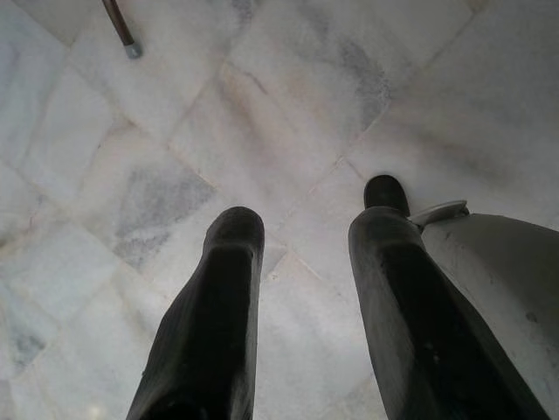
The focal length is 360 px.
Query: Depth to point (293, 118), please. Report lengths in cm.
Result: Approx. 59.1 centimeters.
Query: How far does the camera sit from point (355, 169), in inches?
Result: Approx. 22.9 inches.
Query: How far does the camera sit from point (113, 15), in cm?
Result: Approx. 58.3 centimeters.
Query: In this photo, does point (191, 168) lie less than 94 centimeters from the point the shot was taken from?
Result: Yes.
